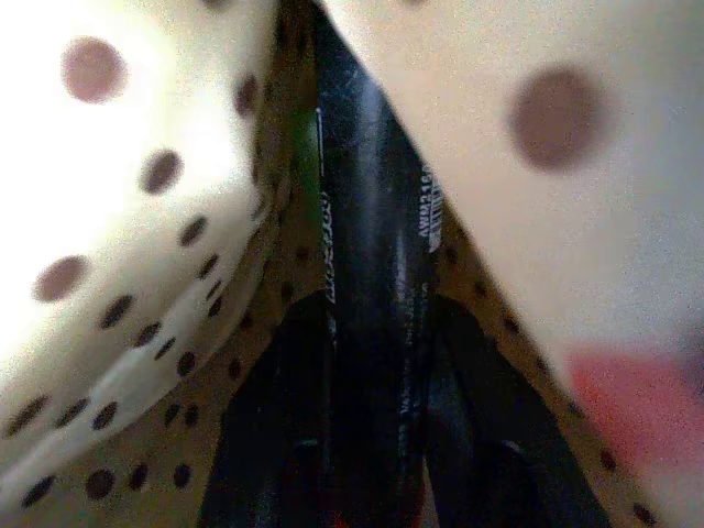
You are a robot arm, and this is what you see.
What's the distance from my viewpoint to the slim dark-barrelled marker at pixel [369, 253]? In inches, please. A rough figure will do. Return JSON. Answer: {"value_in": 3}
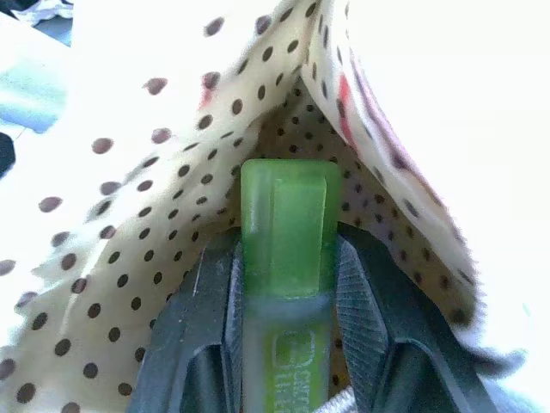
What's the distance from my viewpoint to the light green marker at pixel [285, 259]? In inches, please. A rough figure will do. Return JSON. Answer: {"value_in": 3}
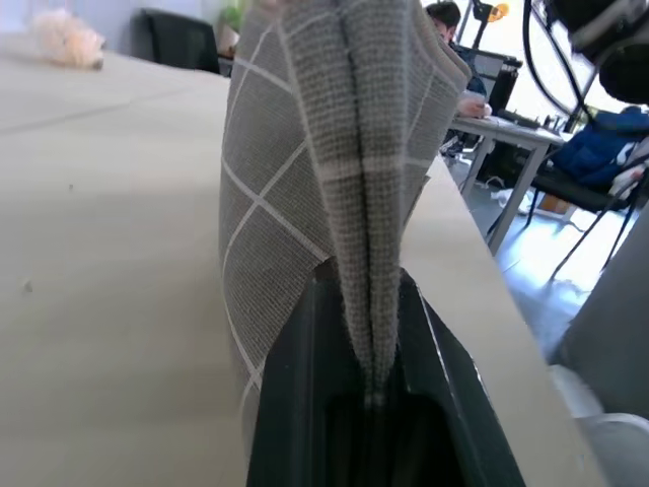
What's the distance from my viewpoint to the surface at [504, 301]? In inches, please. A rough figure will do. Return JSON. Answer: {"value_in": 10}
